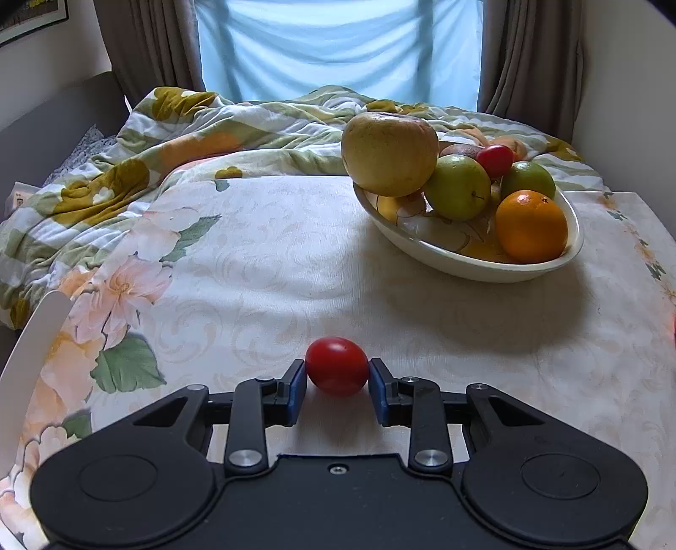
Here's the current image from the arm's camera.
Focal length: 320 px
### How far does the spot at [391, 67] lie from the point of view of this shot? Give it in cm.
111.7 centimetres

### Give the range difference of the spot at [284, 144] relative to the cream bowl located at [464, 264]. Give it in cm.
59.1 centimetres

### Estimate the true distance between the small red fruit located at [336, 376] and the cream bowl located at [464, 264]. Give it in cm.
10.0 centimetres

### What depth does the camera see the large yellow apple located at [388, 153] at? Give it in cm.
18.5 centimetres

### Let me check the distance from the large yellow apple located at [388, 153] to the floral tablecloth located at [252, 275]. Give it in cm.
12.4 centimetres

